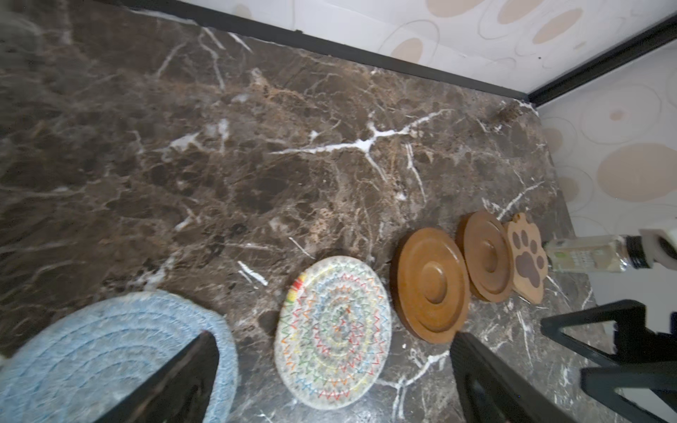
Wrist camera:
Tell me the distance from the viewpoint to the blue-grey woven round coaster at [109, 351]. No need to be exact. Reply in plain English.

Maybe 13 cm.

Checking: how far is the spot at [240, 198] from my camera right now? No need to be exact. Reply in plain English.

It's 18 cm away.

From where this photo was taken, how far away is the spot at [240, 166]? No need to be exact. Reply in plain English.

The depth is 18 cm.

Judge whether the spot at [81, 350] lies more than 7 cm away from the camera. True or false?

True

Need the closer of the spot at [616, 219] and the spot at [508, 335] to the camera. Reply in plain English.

Closer: the spot at [508, 335]

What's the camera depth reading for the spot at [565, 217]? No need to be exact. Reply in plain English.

It's roughly 47 cm from the lens.

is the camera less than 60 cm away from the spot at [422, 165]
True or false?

True

